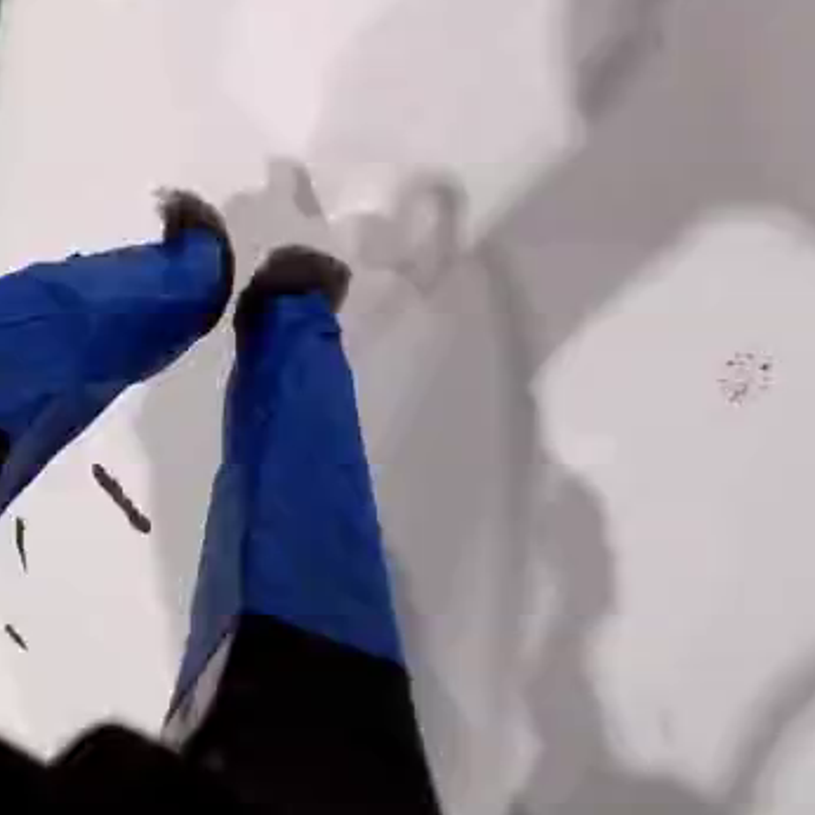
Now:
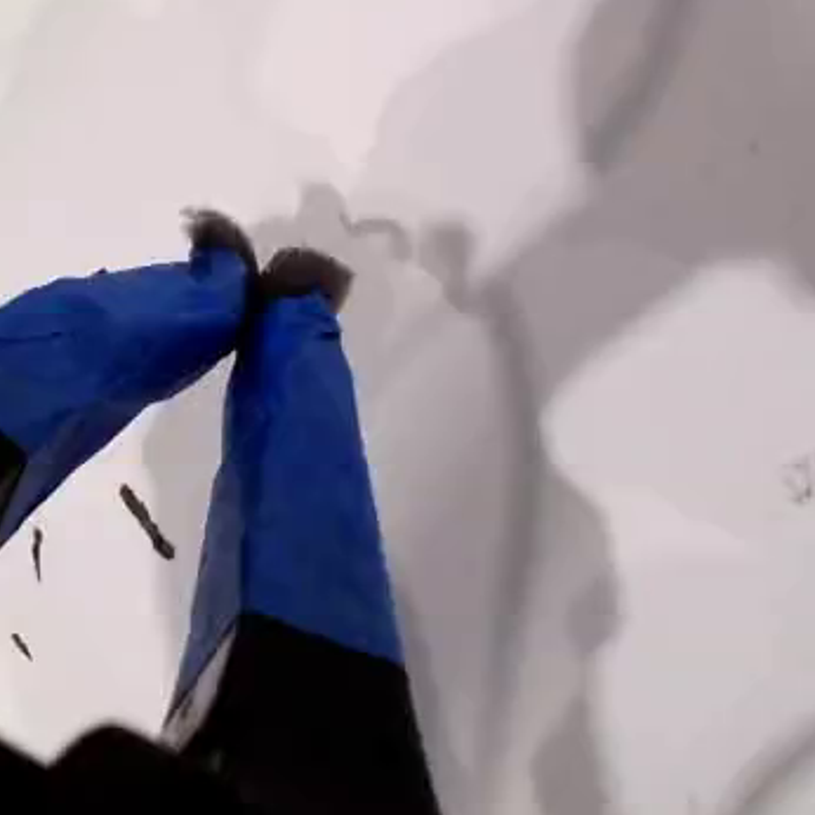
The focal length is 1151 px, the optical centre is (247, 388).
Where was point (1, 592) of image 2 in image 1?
out of view
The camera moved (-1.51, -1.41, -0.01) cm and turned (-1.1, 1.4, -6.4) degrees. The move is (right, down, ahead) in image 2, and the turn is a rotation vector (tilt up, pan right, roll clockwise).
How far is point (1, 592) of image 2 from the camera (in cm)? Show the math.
Same point in image 1: out of view, so can't triangulate
Depth ≈ 24.6 cm
